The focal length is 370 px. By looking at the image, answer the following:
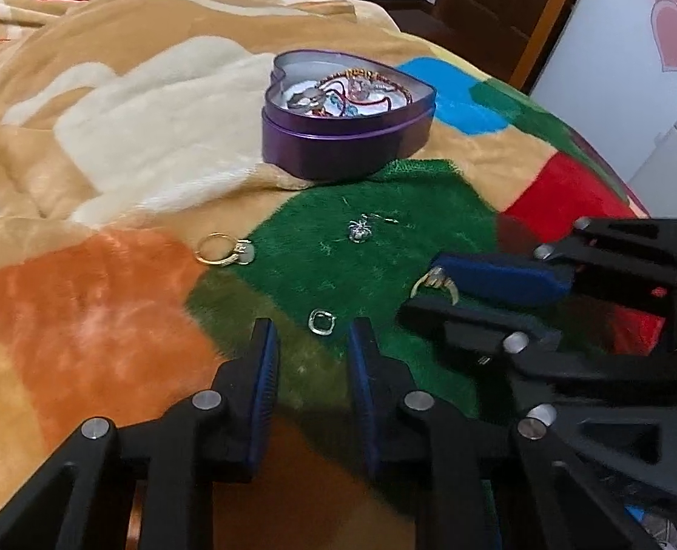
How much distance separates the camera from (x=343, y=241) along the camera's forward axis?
0.544ft

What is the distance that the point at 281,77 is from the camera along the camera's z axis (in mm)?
191

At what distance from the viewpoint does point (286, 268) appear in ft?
0.505

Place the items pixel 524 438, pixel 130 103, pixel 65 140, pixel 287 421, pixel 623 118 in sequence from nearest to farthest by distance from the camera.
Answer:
pixel 524 438, pixel 287 421, pixel 65 140, pixel 130 103, pixel 623 118

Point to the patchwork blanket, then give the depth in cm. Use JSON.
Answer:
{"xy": [71, 319], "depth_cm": 10.9}

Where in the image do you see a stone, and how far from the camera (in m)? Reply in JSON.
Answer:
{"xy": [246, 251], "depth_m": 0.151}

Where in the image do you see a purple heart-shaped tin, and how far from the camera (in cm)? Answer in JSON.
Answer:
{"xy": [344, 149], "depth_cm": 16.9}

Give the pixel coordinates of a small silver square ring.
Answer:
[321,322]

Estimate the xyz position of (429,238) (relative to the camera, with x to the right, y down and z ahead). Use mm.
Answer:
(43, -17, 173)

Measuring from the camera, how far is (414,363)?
13.7 cm

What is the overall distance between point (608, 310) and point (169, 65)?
32.6 cm

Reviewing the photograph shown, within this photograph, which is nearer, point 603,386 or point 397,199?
point 603,386

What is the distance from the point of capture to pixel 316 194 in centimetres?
17.9

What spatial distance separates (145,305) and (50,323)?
39 mm

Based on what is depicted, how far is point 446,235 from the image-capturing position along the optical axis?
0.574 feet

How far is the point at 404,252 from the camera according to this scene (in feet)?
0.547

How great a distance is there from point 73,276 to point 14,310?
30 mm

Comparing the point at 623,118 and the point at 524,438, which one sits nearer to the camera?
the point at 524,438

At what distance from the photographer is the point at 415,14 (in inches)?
69.22

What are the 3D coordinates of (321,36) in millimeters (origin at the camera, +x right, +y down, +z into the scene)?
(-12, -206, 277)
